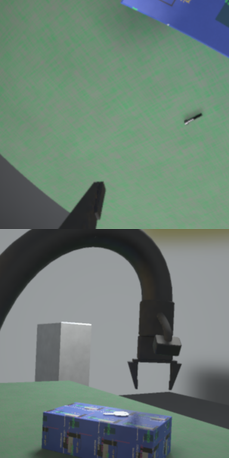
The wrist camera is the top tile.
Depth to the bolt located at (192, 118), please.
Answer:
Approximately 20.4 cm.
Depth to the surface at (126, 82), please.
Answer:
Approximately 20.0 cm.
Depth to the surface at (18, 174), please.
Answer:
Approximately 169.4 cm.
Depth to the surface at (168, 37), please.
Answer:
Approximately 17.3 cm.
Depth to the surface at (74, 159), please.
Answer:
Approximately 26.0 cm.
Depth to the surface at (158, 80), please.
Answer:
Approximately 19.4 cm.
